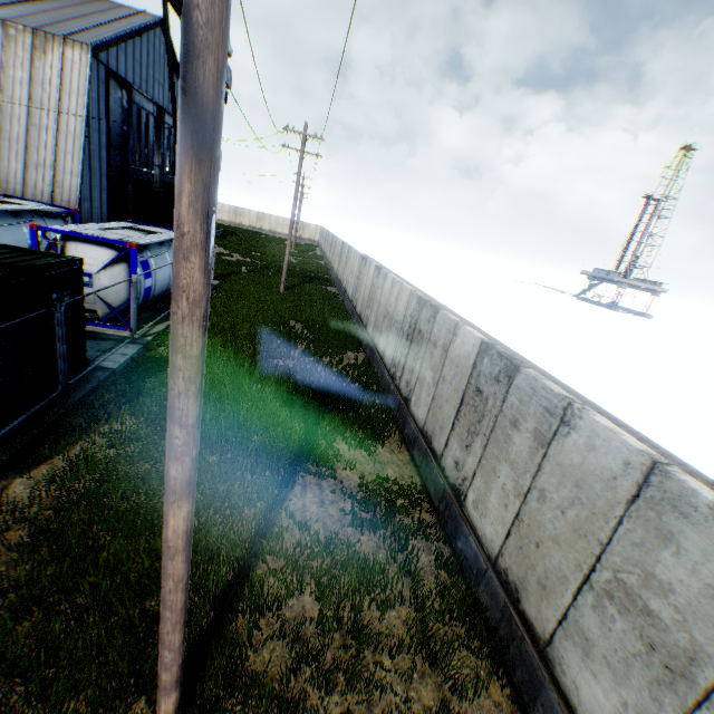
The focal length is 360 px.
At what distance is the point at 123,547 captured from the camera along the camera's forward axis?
495 centimetres

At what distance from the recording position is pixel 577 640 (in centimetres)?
403

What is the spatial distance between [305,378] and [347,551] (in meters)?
6.01

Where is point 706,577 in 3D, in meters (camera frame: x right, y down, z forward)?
(2.93, 1.84, 2.99)

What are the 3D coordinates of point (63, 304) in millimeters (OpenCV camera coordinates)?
(-6491, -1170, 7883)

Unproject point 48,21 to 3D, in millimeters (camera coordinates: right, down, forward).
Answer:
(-18820, -20454, 21781)

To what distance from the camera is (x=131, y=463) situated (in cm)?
683

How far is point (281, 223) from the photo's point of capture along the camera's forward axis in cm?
6731

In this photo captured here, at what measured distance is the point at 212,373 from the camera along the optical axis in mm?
10758

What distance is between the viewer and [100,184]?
80.8 feet

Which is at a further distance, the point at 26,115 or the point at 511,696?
the point at 26,115

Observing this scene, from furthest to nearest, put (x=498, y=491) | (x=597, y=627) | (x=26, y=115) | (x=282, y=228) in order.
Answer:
1. (x=282, y=228)
2. (x=26, y=115)
3. (x=498, y=491)
4. (x=597, y=627)

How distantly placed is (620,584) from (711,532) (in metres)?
1.11

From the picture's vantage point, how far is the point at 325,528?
6.68m

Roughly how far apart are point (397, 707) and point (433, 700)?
1.75 feet

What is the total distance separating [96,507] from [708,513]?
783cm

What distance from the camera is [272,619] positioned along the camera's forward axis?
5000 mm

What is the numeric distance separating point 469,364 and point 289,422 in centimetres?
474

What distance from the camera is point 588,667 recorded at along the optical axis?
152 inches

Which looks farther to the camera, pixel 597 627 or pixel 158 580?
pixel 158 580

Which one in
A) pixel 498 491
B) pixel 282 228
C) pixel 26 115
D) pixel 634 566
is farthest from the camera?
pixel 282 228

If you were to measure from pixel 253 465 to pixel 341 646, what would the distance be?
147 inches

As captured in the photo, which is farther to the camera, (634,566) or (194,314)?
(634,566)
